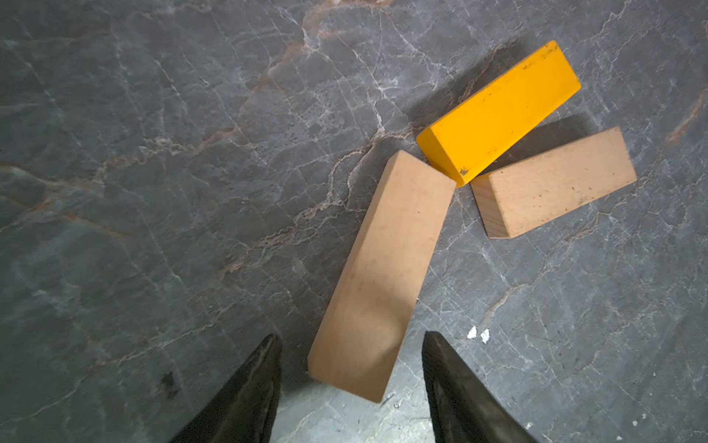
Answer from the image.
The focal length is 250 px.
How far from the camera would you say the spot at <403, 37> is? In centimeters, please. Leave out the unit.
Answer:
12.6
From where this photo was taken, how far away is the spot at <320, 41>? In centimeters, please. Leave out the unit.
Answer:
11.6
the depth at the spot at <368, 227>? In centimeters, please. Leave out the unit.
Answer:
9.8
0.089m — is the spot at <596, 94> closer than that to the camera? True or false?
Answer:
false
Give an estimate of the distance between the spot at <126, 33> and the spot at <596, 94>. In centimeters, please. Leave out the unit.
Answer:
24.7
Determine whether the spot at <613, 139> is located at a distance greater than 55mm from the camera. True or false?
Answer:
true
